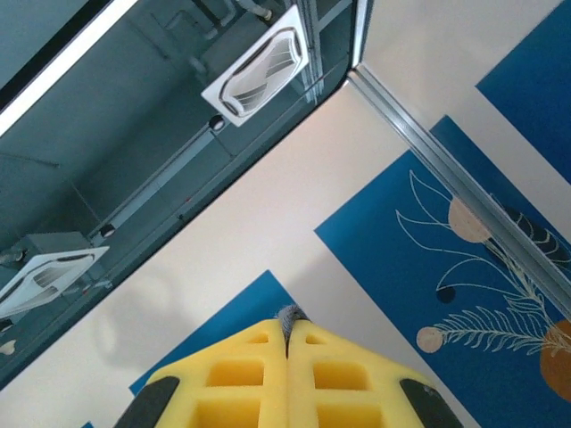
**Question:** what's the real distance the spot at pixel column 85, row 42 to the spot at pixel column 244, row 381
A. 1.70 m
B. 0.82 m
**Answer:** A. 1.70 m

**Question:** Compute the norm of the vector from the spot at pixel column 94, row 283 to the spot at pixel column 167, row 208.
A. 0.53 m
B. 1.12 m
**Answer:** B. 1.12 m

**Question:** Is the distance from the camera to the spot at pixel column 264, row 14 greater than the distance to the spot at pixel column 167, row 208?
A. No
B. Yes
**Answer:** A. No

